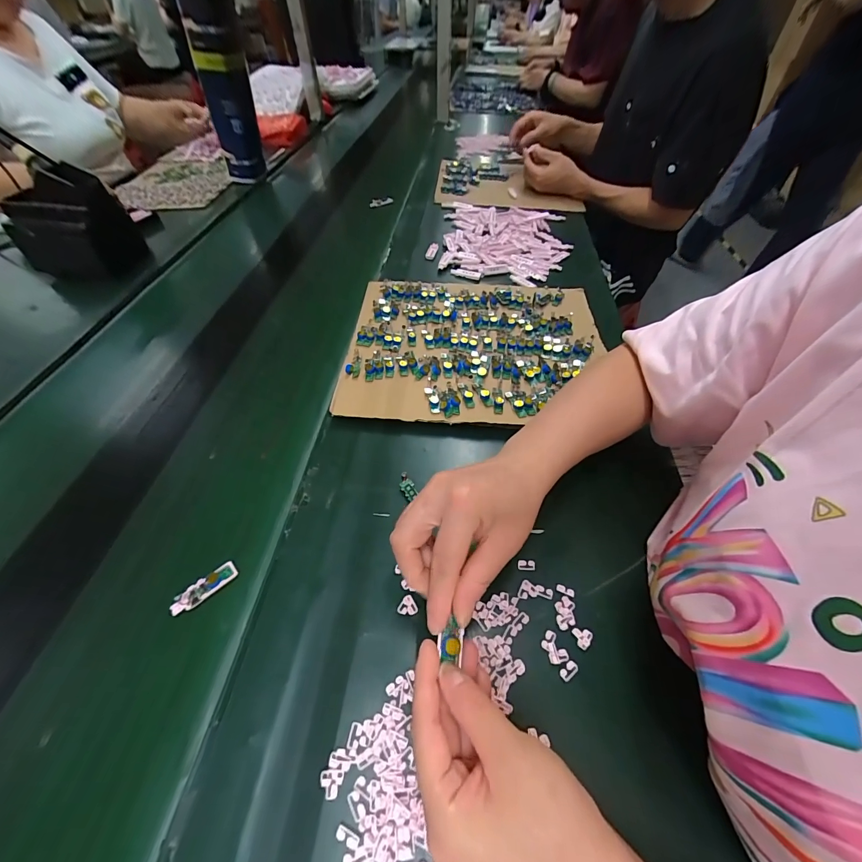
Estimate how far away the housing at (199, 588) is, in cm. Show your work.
Edge pixels: (170, 614), (235, 565)
Physical span ≈ 7.1 cm
Span in pixels = √((235 - 170)² + (614 - 565)²) = 81 px
Focal length ≈ 370 px
Depth = focal length × physical span / span in pixels = 370 × 7.1 / 81 = 32.4 cm
